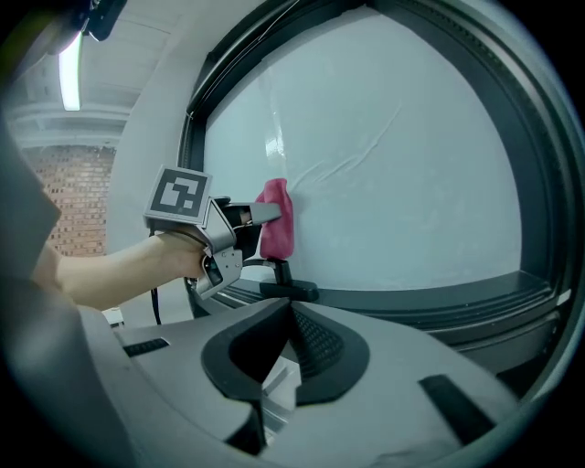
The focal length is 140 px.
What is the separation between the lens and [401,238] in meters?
0.167

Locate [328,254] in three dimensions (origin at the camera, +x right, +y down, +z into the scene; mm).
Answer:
(66, 41, 231)

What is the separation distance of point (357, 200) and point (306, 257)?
13.4 cm

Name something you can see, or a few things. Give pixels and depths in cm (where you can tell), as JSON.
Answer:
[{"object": "black handle", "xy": [287, 291], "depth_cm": 22.6}, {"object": "brick wall", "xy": [79, 197]}]

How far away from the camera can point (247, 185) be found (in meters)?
0.345

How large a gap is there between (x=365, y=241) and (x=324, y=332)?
0.167 metres

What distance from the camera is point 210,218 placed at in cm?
14.1

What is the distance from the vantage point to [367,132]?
18.0 centimetres

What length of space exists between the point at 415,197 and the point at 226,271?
0.275 meters

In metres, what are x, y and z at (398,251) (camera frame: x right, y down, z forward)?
(0.158, 0.031, 0.169)

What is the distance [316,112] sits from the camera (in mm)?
225

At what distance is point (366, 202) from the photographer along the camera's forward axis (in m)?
0.194

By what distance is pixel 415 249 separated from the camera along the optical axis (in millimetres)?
156

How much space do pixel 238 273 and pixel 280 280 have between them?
0.295ft

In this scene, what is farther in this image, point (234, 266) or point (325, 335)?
point (234, 266)

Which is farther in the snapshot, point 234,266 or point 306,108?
point 306,108

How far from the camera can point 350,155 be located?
20.1cm
